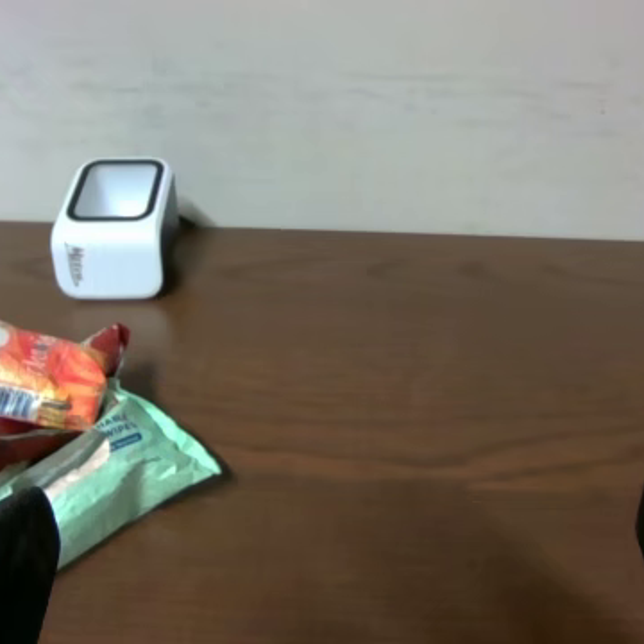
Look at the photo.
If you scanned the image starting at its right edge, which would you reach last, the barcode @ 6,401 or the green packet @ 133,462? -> the barcode
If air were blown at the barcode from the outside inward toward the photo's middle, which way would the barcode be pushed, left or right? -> right
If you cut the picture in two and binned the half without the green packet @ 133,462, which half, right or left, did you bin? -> right
